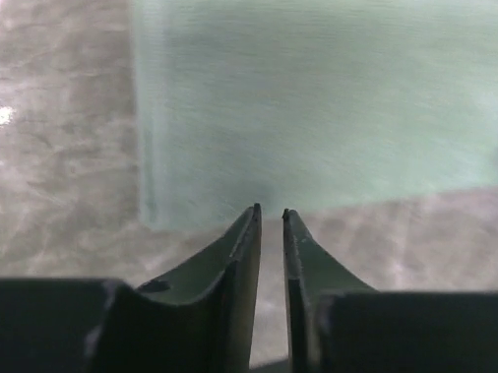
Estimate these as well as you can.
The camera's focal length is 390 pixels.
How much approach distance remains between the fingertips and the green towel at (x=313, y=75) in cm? 7.7
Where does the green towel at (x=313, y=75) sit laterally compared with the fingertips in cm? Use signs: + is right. +1.8
